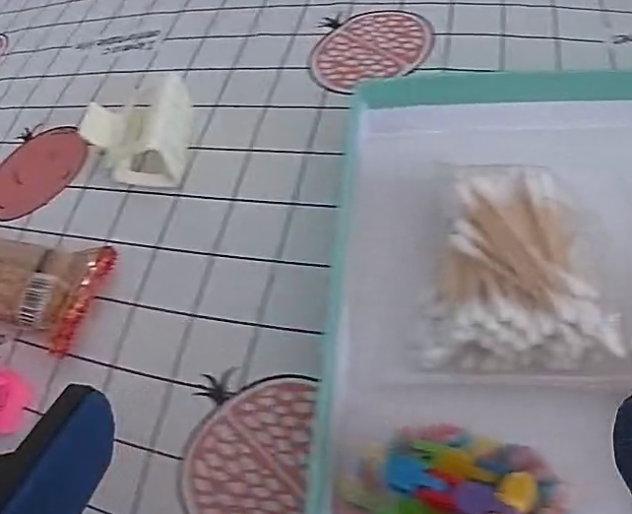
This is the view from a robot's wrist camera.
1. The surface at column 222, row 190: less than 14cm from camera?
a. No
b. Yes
a.
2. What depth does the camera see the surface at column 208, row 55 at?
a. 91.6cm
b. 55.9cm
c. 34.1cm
c.
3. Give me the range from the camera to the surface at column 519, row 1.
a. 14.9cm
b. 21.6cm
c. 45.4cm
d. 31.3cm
d.
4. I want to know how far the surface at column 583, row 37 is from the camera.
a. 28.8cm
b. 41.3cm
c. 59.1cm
a.
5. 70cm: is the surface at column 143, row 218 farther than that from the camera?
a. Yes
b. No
b.
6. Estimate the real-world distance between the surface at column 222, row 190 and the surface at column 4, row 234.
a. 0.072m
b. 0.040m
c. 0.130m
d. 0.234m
c.
